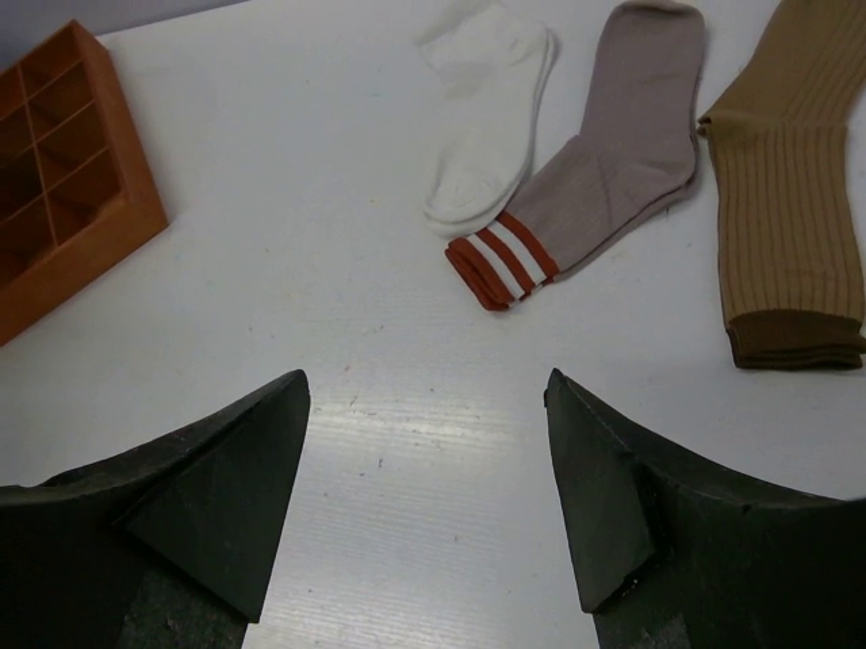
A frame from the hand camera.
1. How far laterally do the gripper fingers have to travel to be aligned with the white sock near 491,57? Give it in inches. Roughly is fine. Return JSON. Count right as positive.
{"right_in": 2}
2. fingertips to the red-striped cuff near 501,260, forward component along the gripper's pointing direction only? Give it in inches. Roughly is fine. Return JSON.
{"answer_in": 8}
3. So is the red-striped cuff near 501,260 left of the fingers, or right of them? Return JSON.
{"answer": "right"}
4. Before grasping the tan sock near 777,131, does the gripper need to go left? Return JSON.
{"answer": false}
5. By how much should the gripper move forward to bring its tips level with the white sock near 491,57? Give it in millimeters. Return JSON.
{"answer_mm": 405}
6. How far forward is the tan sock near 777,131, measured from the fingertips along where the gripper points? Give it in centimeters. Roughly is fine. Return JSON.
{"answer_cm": 25}
